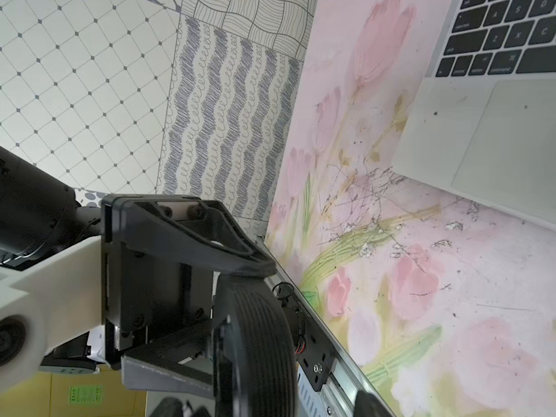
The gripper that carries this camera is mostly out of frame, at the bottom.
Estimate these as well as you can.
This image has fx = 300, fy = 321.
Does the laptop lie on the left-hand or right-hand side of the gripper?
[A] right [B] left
[A] right
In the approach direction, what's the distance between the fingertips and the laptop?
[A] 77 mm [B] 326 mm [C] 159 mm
[C] 159 mm
